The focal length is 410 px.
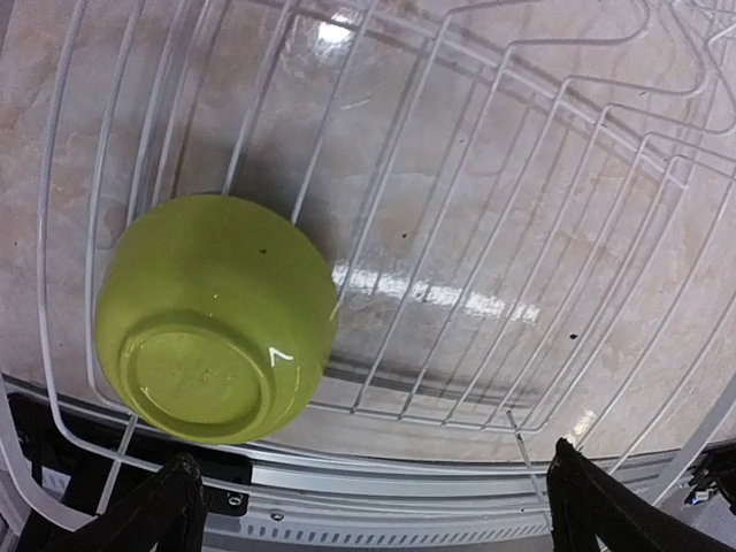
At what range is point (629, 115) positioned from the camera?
18.9 cm

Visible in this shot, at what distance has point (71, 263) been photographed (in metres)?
0.184

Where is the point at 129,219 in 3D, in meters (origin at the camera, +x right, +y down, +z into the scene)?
(-0.120, -0.029, 0.178)

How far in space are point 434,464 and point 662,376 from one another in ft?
0.724

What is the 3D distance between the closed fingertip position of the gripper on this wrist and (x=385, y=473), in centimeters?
21.0

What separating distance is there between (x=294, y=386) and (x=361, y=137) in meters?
0.113

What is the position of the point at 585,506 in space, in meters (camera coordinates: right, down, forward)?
(0.049, 0.052, 0.072)

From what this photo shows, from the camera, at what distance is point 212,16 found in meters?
0.146

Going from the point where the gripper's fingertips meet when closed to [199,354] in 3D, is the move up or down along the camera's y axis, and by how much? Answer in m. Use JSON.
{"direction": "up", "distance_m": 0.024}

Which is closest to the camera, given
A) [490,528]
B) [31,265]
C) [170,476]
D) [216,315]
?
[170,476]

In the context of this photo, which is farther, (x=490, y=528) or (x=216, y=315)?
(x=490, y=528)

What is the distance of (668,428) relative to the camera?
0.335 meters

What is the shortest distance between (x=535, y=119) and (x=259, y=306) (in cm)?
16.0

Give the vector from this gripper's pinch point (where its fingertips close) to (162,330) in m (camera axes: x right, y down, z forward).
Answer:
(-0.071, -0.033, 0.030)

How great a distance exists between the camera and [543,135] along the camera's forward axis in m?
0.189

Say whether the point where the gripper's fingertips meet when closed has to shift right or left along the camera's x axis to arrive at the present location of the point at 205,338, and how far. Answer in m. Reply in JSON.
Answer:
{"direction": "left", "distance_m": 0.056}

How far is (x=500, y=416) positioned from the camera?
27.3 cm

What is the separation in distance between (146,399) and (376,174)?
14.2 centimetres

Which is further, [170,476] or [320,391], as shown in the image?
[320,391]

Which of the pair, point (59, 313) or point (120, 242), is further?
point (59, 313)

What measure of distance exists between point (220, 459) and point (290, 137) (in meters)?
0.218

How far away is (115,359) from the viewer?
13.2cm

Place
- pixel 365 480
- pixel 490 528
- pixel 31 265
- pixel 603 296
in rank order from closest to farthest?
1. pixel 31 265
2. pixel 603 296
3. pixel 365 480
4. pixel 490 528

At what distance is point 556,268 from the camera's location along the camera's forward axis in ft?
0.736

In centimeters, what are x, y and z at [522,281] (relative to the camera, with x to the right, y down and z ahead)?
(8.9, 0.2, 22.5)

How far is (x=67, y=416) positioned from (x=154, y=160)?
0.201 meters

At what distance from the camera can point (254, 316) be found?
5.13 inches
